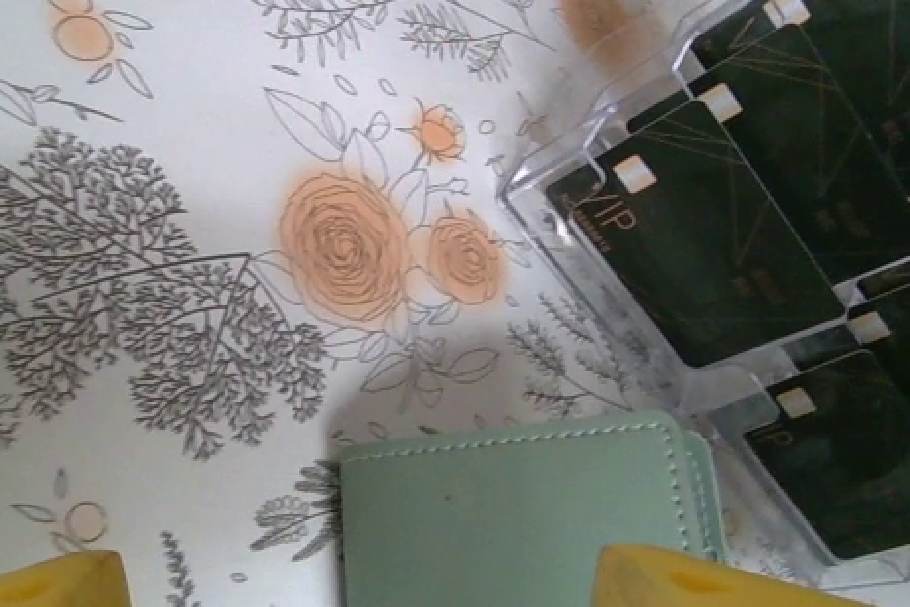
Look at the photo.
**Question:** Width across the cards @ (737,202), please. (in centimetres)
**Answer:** 5.1 centimetres.

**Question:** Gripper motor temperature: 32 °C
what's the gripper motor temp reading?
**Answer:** The gripper motor temperature reads 32 °C.

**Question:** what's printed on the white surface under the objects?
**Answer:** It has a botanical print with peach-orange flowers and dark line-drawn leaves and branches.

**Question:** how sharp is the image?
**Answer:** Somewhat soft and grainy.

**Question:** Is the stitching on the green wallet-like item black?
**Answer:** No, the stitching is a light, whitish color.

